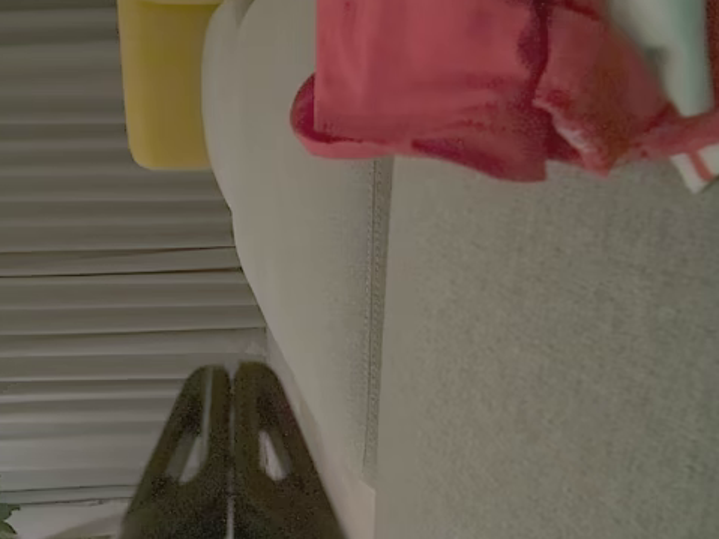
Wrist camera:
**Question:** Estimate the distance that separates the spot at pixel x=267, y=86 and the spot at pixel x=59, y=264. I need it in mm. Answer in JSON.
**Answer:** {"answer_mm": 3080}

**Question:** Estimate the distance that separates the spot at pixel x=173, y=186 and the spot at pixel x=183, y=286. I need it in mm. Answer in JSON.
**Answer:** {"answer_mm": 525}

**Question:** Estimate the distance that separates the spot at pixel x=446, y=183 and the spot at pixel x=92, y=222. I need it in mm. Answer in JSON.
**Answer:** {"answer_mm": 3624}

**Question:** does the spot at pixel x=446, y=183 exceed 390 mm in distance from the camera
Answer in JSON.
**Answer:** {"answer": false}

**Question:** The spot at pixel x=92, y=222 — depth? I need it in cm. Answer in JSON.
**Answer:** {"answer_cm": 364.4}

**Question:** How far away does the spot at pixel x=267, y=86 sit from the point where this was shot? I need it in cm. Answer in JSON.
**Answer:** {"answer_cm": 93.9}

